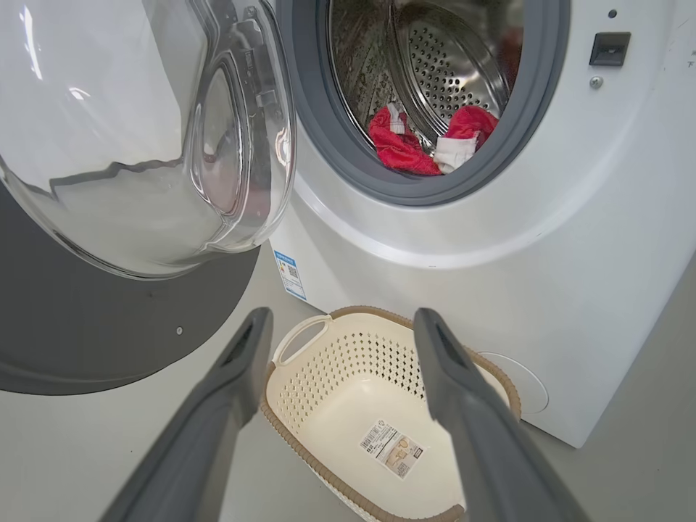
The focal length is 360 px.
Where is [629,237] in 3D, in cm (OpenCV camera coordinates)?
(23.0, -1.9, 29.6)

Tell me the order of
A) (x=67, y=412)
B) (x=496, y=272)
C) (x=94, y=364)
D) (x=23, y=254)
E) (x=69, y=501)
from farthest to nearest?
(x=67, y=412) > (x=69, y=501) > (x=496, y=272) > (x=94, y=364) > (x=23, y=254)

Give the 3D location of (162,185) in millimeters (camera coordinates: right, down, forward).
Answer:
(-128, -52, 239)

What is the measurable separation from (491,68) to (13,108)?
697 millimetres

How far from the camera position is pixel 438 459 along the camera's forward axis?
0.483 meters

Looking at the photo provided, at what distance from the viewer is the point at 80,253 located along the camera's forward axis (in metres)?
0.220

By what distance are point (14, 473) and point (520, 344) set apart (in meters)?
0.793

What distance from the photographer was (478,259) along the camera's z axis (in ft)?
1.349

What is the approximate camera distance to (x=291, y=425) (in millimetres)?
514

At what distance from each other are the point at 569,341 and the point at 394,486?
0.282m

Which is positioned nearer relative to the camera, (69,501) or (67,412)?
(69,501)

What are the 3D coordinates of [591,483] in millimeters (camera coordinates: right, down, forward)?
(306, 279, 448)

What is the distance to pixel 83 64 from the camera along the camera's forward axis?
7.43 inches

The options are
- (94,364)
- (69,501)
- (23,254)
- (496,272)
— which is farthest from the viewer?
(69,501)

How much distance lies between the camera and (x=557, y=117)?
0.303 metres

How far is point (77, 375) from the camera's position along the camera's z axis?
0.759 ft

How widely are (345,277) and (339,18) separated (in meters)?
0.387

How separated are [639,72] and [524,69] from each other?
0.079m

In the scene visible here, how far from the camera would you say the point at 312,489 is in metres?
0.478

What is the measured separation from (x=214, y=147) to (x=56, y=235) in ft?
0.424

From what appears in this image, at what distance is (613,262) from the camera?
31.4 centimetres

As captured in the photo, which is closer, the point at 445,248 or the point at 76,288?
the point at 76,288

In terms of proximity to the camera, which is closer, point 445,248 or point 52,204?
point 52,204
